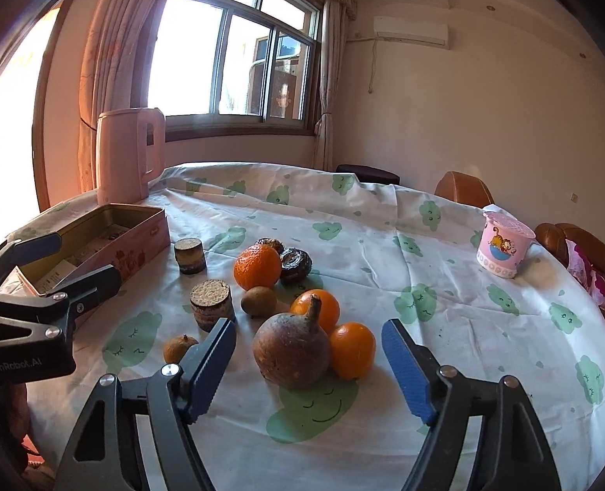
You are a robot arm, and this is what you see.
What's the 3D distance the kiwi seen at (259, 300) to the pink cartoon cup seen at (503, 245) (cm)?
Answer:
35.5 cm.
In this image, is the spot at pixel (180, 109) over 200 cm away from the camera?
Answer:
No.
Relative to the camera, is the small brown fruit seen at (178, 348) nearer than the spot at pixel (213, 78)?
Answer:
Yes.
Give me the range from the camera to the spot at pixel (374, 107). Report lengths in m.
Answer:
2.134 m.
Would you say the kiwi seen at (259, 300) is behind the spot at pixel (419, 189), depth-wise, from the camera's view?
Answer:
No.
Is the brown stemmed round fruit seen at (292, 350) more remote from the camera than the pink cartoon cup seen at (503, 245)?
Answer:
No.
